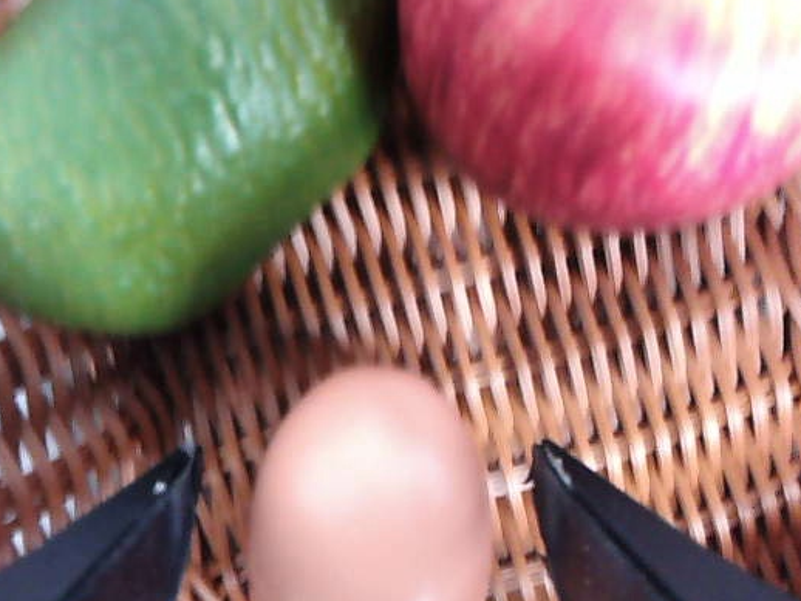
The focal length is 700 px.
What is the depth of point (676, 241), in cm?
14.1
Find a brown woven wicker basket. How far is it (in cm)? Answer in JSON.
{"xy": [679, 357], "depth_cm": 14.2}
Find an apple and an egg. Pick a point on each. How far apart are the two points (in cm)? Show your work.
Apple: pixel (620, 76), depth ~ 7.4 cm
Egg: pixel (370, 539), depth ~ 11.1 cm
Difference in the image plane ~ 6.7 cm
Depth difference = 11.1 - 7.4 = 3.7 cm
Total distance = sqrt(difference in the image plane**2 + depth difference**2) = sqrt(6.7**2 + 3.7**2) = 7.7 cm
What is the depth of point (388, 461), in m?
0.112
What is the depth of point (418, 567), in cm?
11.1
